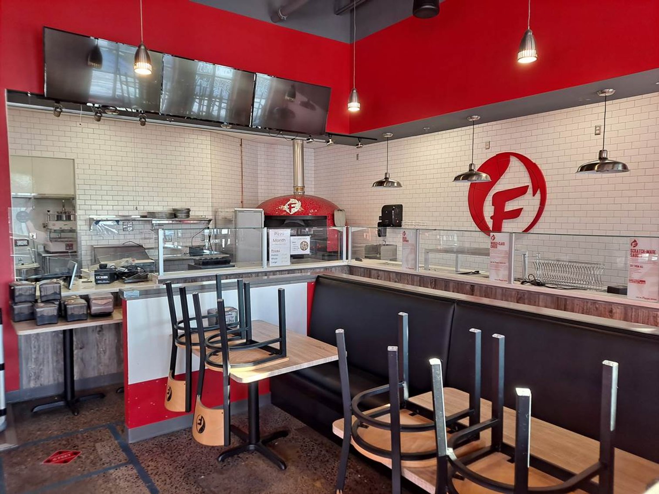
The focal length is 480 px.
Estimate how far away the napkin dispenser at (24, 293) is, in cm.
407.4
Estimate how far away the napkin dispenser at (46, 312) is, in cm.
392.1
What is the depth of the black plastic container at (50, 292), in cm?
410.4
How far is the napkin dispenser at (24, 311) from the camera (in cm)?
404.6
